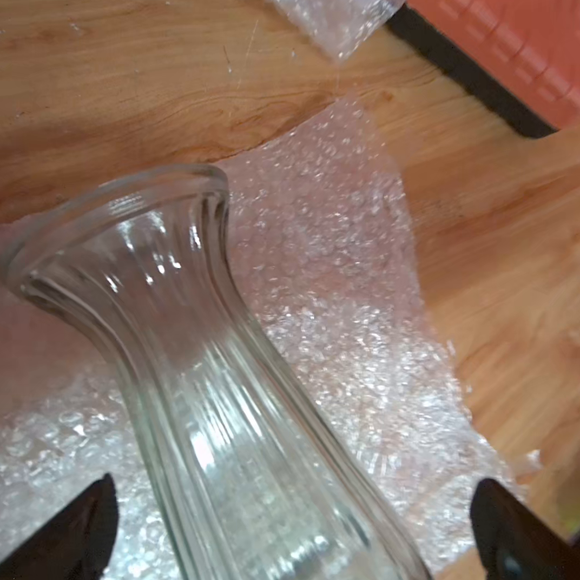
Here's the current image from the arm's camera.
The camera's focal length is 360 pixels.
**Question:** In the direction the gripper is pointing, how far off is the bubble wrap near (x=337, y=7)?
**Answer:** roughly 20.7 centimetres

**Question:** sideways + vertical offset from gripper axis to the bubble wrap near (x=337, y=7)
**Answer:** 2.6 centimetres to the right; 13.2 centimetres up

